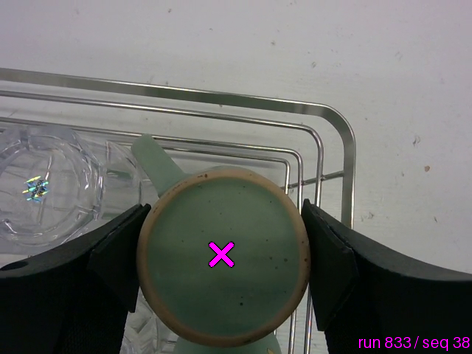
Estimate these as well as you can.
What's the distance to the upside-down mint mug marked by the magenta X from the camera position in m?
Around 0.118 m.
